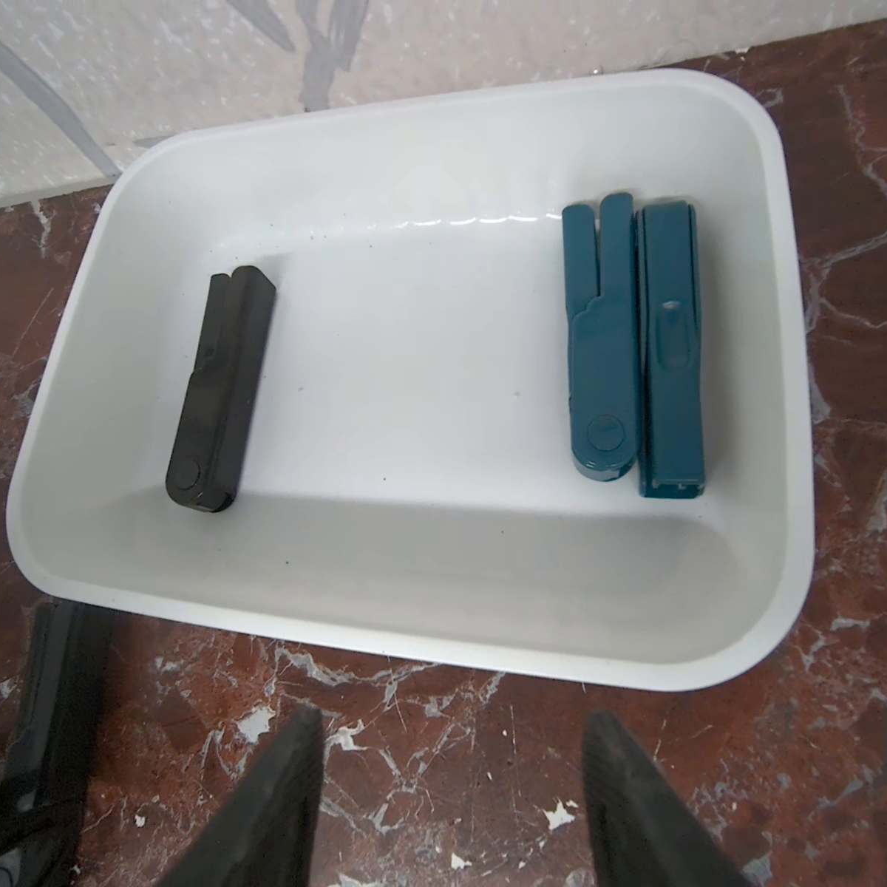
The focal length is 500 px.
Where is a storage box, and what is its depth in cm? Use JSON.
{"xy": [788, 345], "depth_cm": 18.2}
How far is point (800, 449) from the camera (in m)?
0.172
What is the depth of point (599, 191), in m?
0.279
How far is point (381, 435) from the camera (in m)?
0.288
